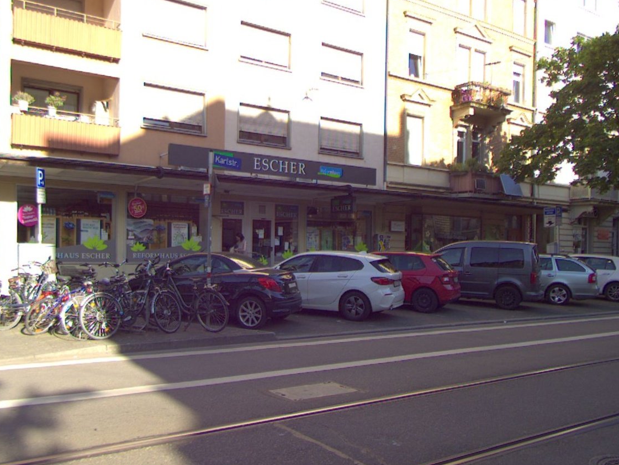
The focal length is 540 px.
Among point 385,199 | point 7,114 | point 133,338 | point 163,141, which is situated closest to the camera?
point 133,338

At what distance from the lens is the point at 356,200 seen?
2290 centimetres

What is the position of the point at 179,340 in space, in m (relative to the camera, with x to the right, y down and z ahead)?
(-2.08, 1.66, 8.45)

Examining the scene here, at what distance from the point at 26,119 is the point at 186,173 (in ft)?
15.3

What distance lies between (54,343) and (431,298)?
363 inches

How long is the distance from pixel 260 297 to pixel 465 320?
4891 mm

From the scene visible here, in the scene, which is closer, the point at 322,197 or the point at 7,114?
the point at 7,114

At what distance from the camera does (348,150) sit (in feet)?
74.6

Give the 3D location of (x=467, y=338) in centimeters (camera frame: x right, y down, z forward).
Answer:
(266, 174, 963)

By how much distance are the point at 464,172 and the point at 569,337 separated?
15967 millimetres

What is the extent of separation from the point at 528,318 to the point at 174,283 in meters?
8.38

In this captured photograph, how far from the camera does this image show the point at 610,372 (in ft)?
23.7

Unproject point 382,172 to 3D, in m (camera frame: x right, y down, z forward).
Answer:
(3.02, -2.43, 23.59)

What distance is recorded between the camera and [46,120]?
48.2 ft

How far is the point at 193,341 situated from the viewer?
8479 millimetres

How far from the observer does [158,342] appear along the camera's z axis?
8178 mm

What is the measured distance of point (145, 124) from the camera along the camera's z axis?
16.8 meters

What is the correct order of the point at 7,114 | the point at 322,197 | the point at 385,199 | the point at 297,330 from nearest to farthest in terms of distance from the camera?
the point at 297,330 < the point at 7,114 < the point at 322,197 < the point at 385,199

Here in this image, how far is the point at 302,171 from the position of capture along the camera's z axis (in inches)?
730

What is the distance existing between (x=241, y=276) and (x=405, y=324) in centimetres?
362

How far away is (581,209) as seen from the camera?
3306 cm

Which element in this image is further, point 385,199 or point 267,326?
point 385,199

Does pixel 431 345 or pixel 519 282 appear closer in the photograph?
pixel 431 345
